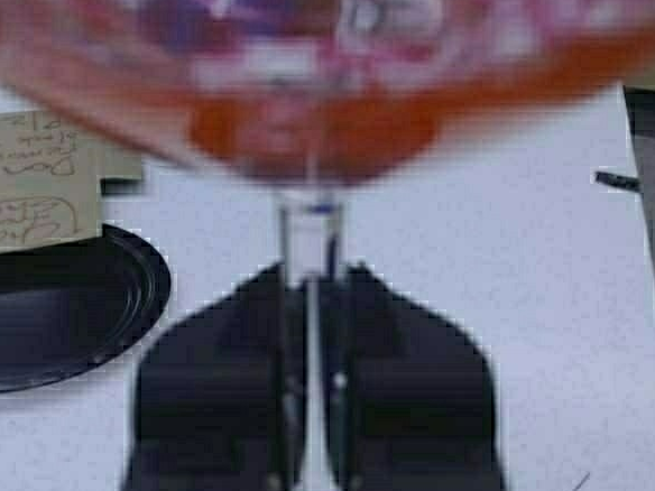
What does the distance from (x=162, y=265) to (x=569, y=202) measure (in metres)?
0.40

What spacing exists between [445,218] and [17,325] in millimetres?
387

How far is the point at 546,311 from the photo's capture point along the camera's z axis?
587 mm

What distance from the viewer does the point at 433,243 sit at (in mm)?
670

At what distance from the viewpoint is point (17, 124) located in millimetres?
827

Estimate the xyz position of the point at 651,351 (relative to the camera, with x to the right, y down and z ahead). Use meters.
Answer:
(0.238, 0.078, 0.549)

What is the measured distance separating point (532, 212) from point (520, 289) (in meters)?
0.14

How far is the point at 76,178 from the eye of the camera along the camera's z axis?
0.72 meters

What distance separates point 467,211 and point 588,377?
23.9 centimetres

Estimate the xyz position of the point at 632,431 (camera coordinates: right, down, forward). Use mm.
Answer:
(197, 120, 480)

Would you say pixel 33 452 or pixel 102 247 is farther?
pixel 102 247

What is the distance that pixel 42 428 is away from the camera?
1.547 ft

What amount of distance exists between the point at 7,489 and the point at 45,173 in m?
0.38

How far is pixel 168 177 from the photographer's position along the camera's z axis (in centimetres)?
75.8

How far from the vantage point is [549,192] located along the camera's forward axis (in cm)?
75.8

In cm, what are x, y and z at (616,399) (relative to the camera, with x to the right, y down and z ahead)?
(19.6, 10.5, 50.4)

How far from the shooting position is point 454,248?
663 millimetres

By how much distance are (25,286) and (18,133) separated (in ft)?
0.90

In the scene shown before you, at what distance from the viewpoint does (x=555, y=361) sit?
1.759 feet

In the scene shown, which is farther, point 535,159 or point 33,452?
point 535,159
